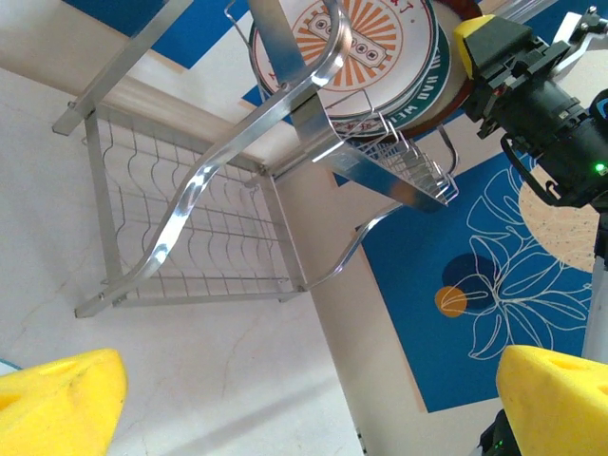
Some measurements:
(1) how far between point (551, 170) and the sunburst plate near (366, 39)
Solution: 21.4 cm
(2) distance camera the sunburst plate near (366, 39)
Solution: 36.2 cm
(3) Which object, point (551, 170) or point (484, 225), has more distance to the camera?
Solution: Point (484, 225)
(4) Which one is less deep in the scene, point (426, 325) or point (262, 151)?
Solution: Point (426, 325)
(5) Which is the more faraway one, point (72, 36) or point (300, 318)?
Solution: Point (300, 318)
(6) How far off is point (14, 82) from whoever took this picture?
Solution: 49.4 cm
